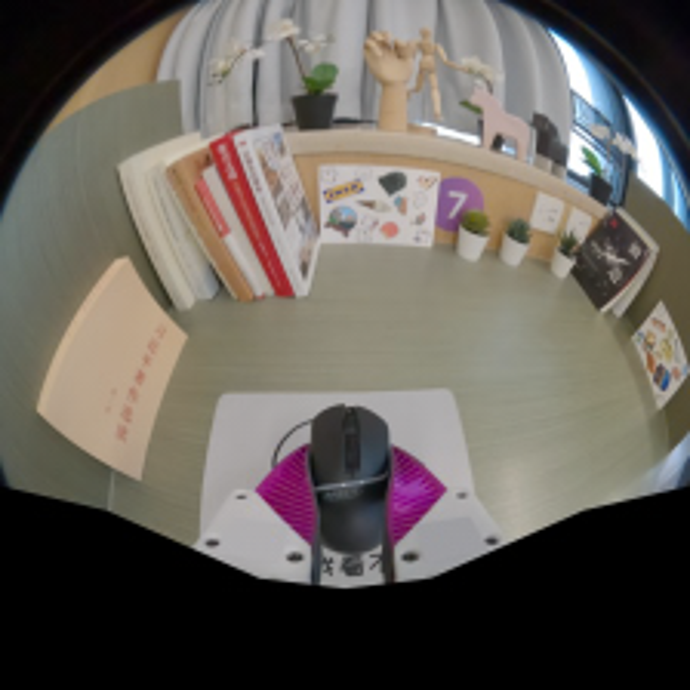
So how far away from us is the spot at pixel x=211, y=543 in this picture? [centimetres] Maybe 6.1 cm.
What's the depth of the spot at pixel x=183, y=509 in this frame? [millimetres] That's 189 mm.
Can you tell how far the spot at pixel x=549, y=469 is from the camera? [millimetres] Somewhere near 206 mm.
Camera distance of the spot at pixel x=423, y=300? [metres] Roughly 0.371 m from the viewpoint.
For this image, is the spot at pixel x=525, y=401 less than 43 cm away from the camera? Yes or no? yes
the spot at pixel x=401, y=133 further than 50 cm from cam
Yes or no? no
